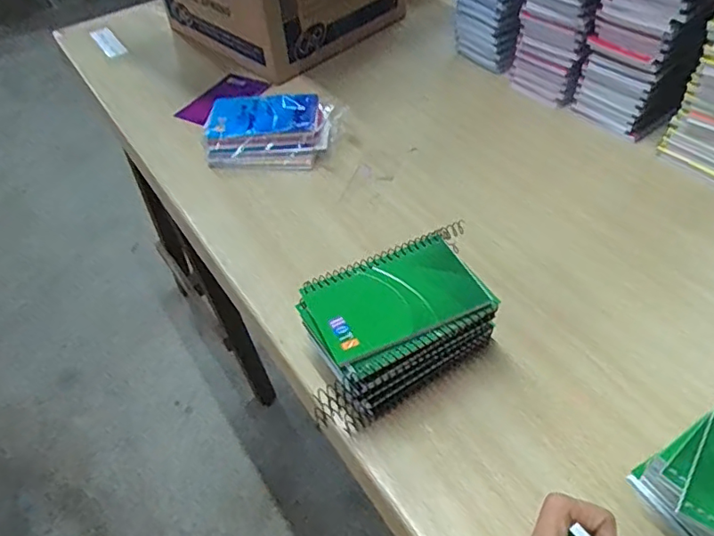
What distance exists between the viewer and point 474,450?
0.43 meters

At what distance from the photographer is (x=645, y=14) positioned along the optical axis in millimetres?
621

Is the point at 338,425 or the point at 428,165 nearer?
the point at 338,425

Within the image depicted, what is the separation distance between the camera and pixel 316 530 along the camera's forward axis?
4.255ft

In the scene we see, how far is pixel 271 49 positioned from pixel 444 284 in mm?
560

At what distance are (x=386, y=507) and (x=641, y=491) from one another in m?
0.18

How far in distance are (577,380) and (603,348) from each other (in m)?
0.05

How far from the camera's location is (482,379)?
0.47 m

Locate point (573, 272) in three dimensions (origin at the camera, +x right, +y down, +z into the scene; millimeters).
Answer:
(219, 4, 570)

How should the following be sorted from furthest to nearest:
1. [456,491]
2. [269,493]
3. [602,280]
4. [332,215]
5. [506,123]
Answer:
[269,493] > [506,123] > [332,215] > [602,280] > [456,491]

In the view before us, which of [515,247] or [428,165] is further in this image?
[428,165]

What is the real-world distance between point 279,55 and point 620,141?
1.634ft

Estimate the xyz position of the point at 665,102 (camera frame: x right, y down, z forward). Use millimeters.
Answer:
(358, -191, 654)

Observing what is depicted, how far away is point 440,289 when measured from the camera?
1.462 feet

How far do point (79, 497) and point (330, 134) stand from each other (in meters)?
1.21

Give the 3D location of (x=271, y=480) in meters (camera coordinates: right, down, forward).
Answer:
(-0.211, 0.526, 1.397)

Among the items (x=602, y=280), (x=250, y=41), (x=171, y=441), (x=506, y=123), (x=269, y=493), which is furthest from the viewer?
(x=171, y=441)

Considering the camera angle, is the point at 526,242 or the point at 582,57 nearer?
the point at 526,242

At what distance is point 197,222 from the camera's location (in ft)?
2.16

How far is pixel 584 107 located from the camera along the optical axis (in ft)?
2.46

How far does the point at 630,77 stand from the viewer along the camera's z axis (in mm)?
672

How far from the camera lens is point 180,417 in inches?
61.82

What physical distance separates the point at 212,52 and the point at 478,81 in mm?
476
